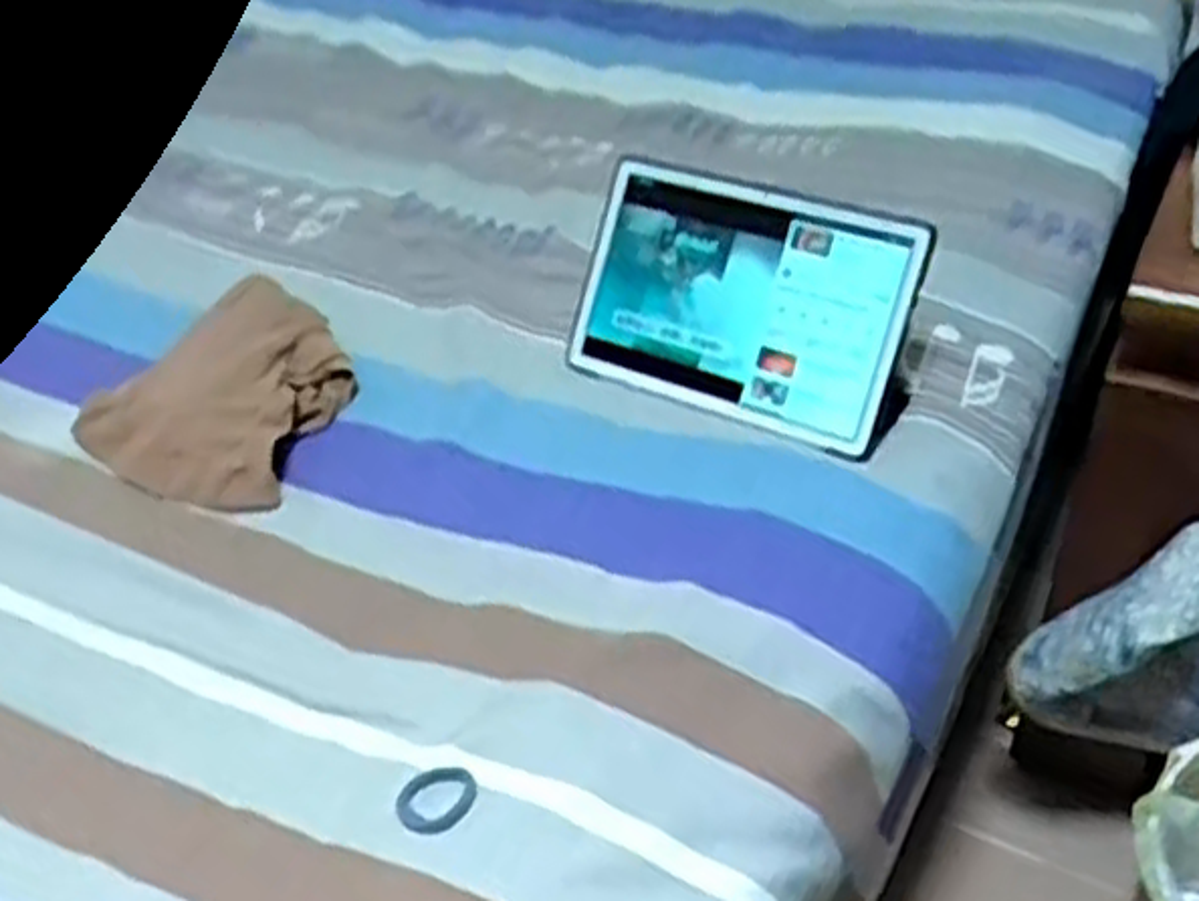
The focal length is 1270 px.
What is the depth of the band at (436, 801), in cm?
65.0
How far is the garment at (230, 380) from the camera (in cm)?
90.2
